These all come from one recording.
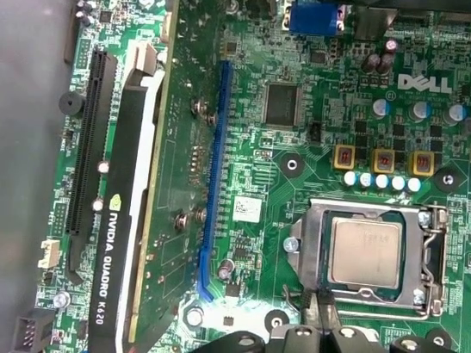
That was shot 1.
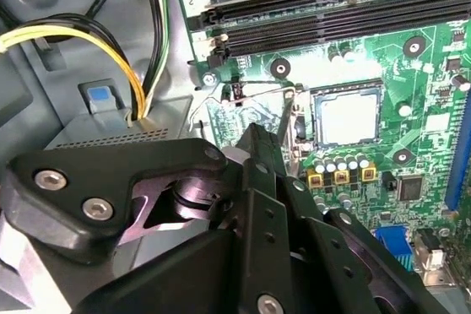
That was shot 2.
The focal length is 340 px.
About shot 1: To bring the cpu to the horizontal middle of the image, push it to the left.
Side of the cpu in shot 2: right.
